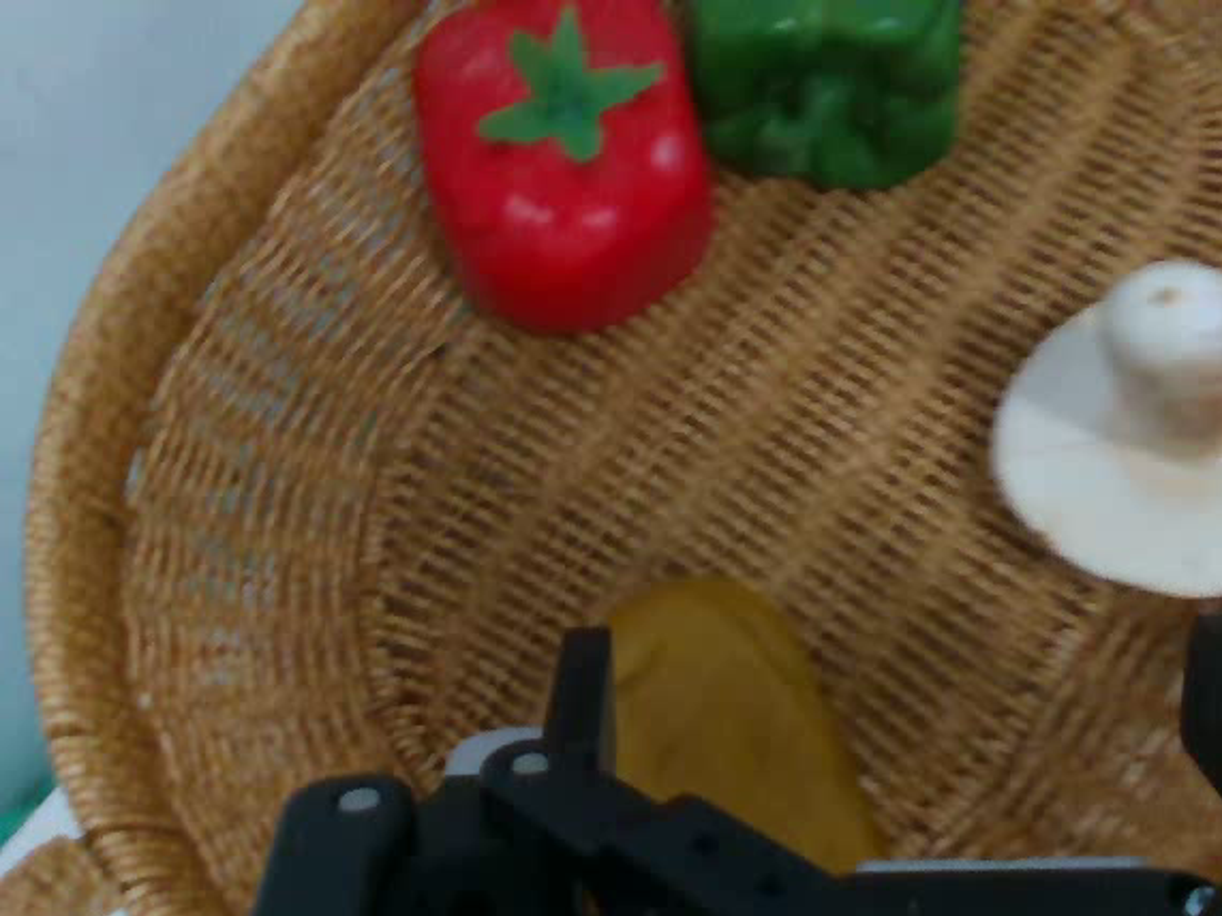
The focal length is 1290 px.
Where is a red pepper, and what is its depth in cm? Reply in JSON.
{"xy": [563, 157], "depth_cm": 28.2}
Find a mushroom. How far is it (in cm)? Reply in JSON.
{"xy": [1182, 439], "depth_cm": 25.8}
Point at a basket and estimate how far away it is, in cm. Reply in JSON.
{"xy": [238, 514], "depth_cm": 31.1}
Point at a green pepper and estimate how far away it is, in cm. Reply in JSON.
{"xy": [827, 84], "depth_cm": 30.3}
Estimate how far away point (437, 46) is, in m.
0.29
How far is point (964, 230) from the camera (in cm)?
33.5
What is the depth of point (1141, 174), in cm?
33.3
